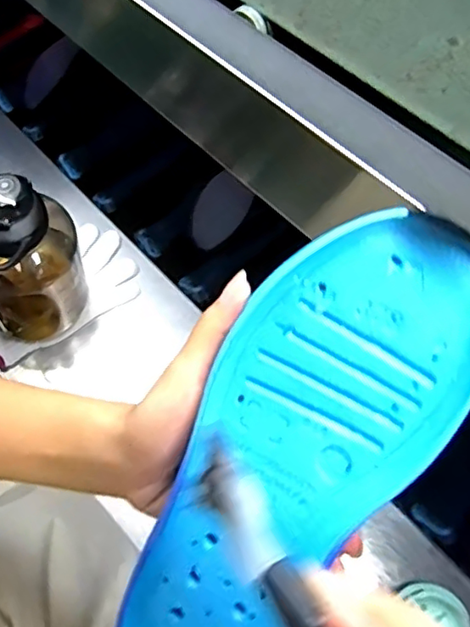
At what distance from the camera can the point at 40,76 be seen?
0.863 metres

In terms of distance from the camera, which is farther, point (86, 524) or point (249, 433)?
point (86, 524)

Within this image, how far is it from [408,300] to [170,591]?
177 mm

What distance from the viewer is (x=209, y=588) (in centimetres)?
29.8

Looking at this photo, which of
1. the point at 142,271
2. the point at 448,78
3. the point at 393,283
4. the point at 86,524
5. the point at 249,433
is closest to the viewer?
the point at 393,283

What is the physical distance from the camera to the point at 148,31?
3.868 ft

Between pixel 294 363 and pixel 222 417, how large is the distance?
0.042m

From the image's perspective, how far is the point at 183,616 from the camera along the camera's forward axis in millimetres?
304

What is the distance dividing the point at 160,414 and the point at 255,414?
0.044 metres

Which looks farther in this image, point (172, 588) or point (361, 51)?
point (361, 51)

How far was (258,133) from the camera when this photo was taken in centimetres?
67.2

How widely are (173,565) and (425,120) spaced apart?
0.928 feet

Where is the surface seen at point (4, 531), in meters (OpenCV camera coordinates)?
(-0.173, 0.160, 0.442)

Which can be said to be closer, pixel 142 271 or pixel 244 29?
pixel 244 29

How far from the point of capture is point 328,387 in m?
0.277

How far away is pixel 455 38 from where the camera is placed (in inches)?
15.40

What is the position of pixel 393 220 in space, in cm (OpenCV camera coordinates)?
(6.1, -3.9, 24.4)

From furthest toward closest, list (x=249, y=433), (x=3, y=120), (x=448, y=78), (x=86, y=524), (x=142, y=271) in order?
(x=3, y=120) > (x=142, y=271) > (x=86, y=524) > (x=448, y=78) > (x=249, y=433)

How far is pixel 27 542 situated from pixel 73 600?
0.169ft

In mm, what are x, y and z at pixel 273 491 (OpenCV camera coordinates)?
(15, 78, 286)

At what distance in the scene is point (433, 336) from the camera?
258 millimetres

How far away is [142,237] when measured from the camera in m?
0.807

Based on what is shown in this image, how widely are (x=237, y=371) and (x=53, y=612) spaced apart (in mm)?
259
